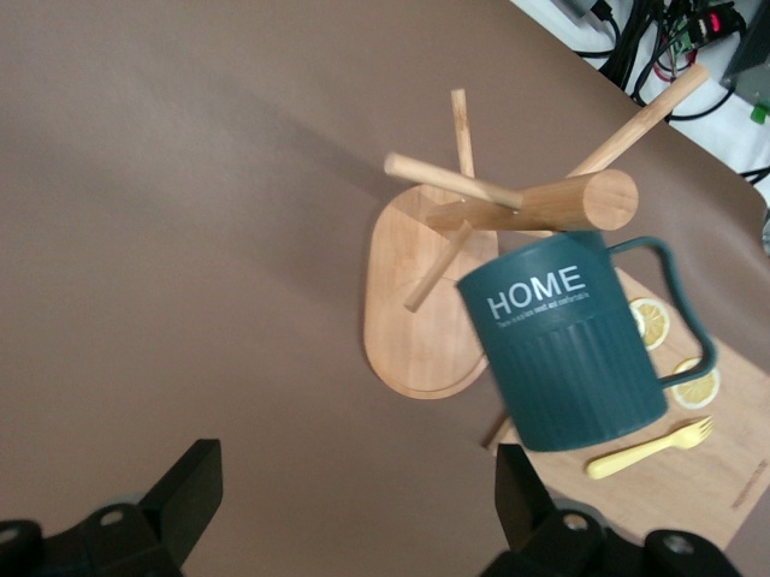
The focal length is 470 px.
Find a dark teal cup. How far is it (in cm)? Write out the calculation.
Position in the image: (573, 372)
Edge pixels: (551, 236), (632, 430)
Apparent size = √((632 − 551)² + (430 − 236)²) = 210 px
Physical size ≈ 9.7 cm
Distance = focal length × physical size / apparent size = 470 × 9.7 / 210 = 21.7 cm
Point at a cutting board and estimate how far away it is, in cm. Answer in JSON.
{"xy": [702, 489], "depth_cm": 54.5}
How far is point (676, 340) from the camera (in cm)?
51.4
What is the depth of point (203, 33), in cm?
42.3
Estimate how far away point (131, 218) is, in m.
0.434
